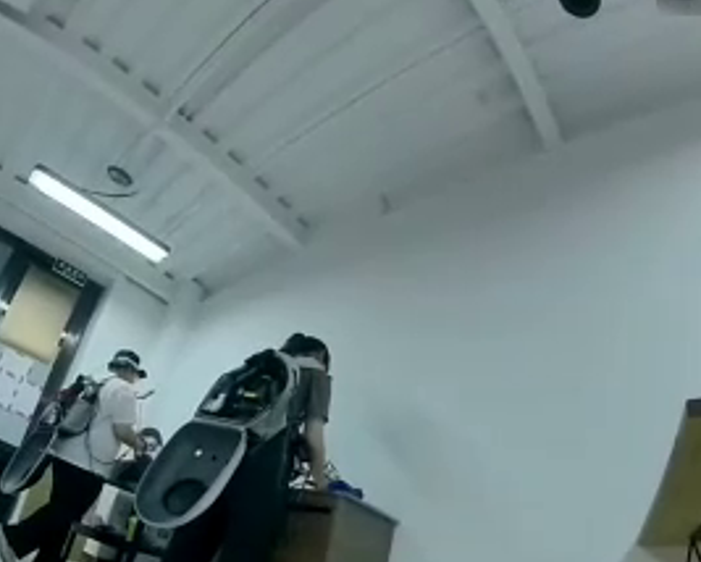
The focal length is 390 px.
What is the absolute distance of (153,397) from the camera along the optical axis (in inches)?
121.88

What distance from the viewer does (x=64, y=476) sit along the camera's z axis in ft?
4.790

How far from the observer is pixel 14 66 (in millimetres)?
2092

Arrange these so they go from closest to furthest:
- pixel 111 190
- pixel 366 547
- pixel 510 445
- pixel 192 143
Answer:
pixel 366 547, pixel 510 445, pixel 192 143, pixel 111 190

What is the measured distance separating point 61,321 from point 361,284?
2.615 m

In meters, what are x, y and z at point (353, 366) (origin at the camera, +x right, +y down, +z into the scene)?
(0.026, 0.455, 2.226)

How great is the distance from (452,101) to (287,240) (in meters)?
1.430

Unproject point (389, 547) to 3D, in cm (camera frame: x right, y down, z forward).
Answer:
(23.8, 103.6, 144.4)

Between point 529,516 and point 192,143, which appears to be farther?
point 192,143

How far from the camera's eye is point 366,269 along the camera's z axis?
268.1 centimetres

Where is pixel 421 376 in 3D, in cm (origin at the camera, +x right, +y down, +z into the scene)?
(34.8, 43.7, 196.9)

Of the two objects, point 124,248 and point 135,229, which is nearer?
point 135,229

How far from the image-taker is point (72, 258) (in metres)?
3.208

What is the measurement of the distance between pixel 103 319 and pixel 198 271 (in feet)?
3.346

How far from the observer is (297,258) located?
319.5 cm

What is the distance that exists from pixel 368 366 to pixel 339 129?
1.506m

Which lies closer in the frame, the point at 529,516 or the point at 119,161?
the point at 529,516

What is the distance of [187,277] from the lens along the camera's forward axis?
12.392 feet

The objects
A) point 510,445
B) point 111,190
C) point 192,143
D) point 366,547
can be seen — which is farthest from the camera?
point 111,190

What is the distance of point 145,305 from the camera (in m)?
3.543

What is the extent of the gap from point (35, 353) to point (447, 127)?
350.7 centimetres

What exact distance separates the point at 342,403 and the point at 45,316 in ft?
8.984

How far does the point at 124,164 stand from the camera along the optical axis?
9.183 ft
